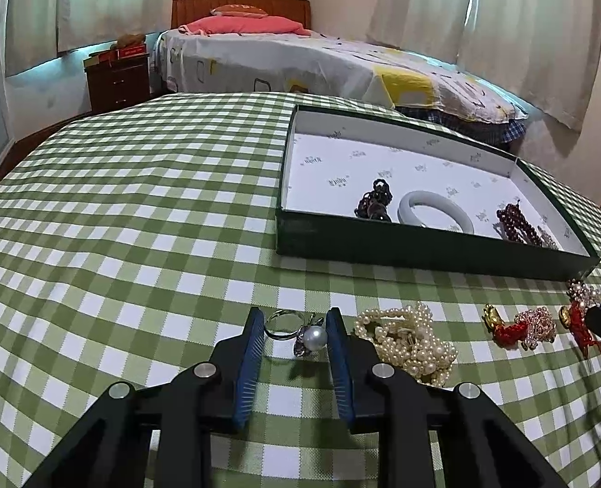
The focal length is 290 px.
### So how far away from us is the counter @ column 110, row 225 in this picture? (in centimetres)
17.8 cm

### Who is nearer to the camera, point column 140, row 56 or point column 284, row 395?
Point column 284, row 395

### Point column 482, row 83 and the box @ column 412, row 251: which of them is farther from the lens?
Point column 482, row 83

### Estimate how far from the lens point column 139, row 330 is. (in centimetres)
12.7 cm

